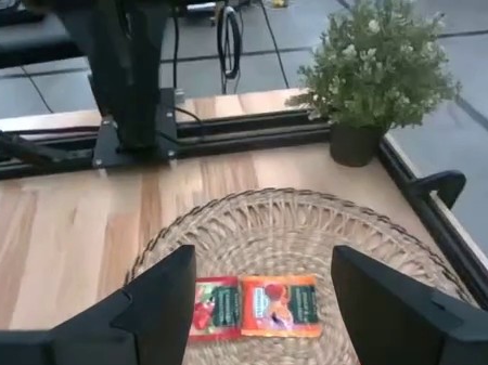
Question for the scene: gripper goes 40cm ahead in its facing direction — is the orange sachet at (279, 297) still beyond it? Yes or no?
no
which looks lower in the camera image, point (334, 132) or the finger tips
The finger tips are lower in the camera image.
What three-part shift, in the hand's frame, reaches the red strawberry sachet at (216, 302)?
Move the gripper 2.9cm to the left, 17.5cm down and 20.9cm forward.
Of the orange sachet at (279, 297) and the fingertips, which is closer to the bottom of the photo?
The orange sachet at (279, 297) is nearer the bottom of the photo than the fingertips.
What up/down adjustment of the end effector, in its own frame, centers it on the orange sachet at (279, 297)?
A correction of 16.8cm down.
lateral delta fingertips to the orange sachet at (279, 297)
Close to 3.5cm to the right.
